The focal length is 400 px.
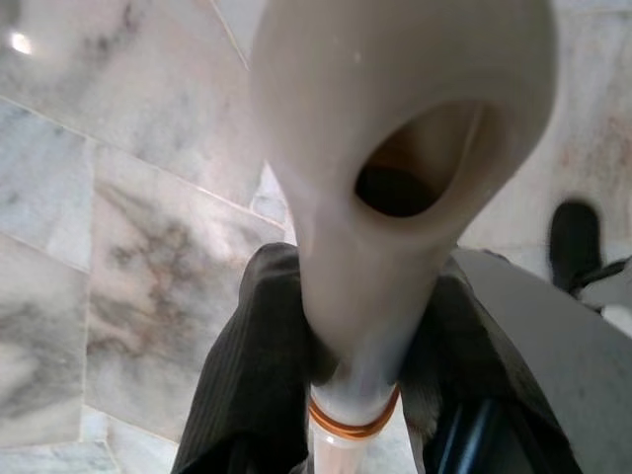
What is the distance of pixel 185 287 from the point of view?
2.264ft

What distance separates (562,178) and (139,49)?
67.3cm

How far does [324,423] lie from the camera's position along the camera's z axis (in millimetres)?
87

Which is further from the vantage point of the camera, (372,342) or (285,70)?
(285,70)

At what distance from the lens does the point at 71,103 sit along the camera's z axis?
2.128 ft

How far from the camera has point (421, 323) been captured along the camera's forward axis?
6.8 centimetres

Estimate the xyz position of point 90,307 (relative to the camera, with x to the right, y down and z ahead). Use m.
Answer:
(-0.409, 0.129, 0.712)

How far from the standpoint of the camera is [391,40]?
0.062 metres

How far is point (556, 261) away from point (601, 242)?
78 millimetres

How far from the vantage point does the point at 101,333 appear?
2.358ft

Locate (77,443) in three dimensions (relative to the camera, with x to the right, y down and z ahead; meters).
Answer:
(-0.463, 0.398, 0.765)

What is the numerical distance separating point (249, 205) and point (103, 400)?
0.466 m

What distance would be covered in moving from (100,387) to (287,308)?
0.826 metres

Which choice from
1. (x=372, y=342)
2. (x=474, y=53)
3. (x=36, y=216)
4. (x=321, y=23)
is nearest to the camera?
(x=474, y=53)

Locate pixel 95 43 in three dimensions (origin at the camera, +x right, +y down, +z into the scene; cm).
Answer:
(-35.3, -29.9, 62.9)

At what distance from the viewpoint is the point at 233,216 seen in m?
0.660

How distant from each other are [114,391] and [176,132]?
48.5 cm

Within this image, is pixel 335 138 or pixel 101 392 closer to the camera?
pixel 335 138

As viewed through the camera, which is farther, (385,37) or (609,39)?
(609,39)

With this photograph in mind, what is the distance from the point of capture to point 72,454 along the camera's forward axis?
77.0 cm

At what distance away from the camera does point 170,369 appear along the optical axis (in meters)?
0.719

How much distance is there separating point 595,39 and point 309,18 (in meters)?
0.660

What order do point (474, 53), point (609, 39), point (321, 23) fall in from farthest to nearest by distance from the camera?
1. point (609, 39)
2. point (321, 23)
3. point (474, 53)
